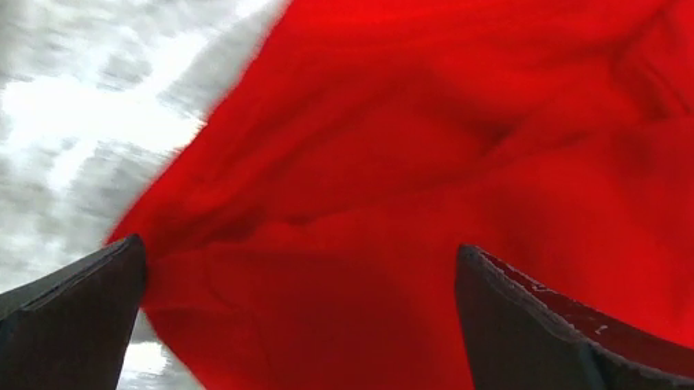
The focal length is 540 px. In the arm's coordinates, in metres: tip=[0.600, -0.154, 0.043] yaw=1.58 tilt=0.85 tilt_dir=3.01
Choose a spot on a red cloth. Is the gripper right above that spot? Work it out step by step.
Red cloth: pixel (546, 107)
Going straight down, the gripper lands at: (292, 245)
Error right in the picture ≈ 0.083 m
Error up in the picture ≈ 0.044 m
Picture right, in the arm's axes = (cos(yaw), sin(yaw)) = (cos(1.58), sin(1.58)) = (-0.009, 1.000)
Picture up, in the arm's axes = (-sin(yaw), cos(yaw)) = (-1.000, -0.009)
Move = error right * picture right + error up * picture up = 0.083 * (-0.009, 1.000) + 0.044 * (-1.000, -0.009) = (-0.045, 0.083) m
New position = tip + move = (0.600, -0.154) + (-0.045, 0.083) = (0.555, -0.071) m
Length of the move = sqrt((-0.045)^2 + 0.083^2) = 0.094 m
Lined up (within 0.02 m)? 0.094 >= 0.02, so no
